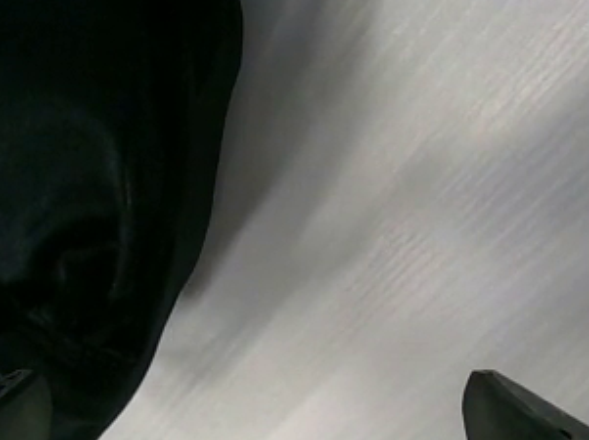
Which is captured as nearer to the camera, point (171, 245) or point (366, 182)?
point (171, 245)

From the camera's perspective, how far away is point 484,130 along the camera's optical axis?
185mm

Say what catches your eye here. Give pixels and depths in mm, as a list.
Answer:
- bra [49,139]: 175 mm

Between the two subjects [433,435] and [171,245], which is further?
[433,435]

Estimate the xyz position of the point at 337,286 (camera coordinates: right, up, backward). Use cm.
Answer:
(1.2, -1.9, -21.6)

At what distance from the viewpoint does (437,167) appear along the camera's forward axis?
193 millimetres

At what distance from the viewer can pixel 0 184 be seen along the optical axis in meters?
0.184

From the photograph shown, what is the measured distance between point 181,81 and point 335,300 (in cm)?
7.7

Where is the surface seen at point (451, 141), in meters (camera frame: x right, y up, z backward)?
(0.038, 0.019, -0.190)

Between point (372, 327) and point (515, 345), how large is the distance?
0.040m

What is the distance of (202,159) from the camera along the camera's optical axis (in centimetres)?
19.7

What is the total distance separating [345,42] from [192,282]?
92mm

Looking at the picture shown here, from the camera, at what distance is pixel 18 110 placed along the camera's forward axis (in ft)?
0.584

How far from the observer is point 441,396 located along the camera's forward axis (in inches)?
8.13

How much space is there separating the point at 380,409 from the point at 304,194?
6.5 centimetres

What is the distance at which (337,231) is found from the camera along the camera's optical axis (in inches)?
8.36

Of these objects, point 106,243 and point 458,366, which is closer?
point 106,243

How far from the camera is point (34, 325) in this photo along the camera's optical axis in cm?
19.0
